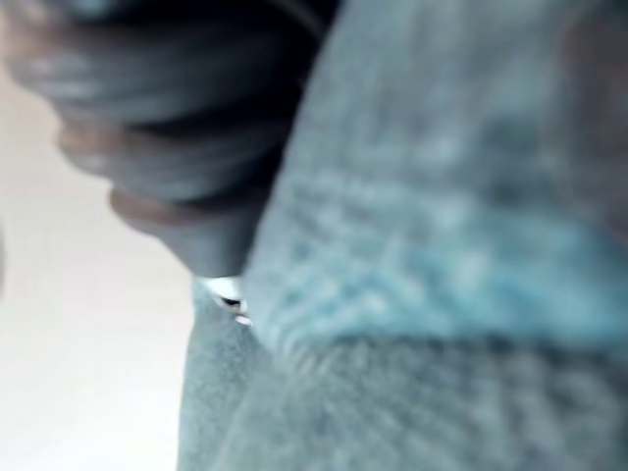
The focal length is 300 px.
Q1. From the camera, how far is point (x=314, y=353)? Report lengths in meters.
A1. 0.063 m.

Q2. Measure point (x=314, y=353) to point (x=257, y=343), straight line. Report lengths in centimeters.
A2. 3.2 cm.

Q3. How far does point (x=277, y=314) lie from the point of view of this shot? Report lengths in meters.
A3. 0.079 m.

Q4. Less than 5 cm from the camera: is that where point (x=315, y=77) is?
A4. No.

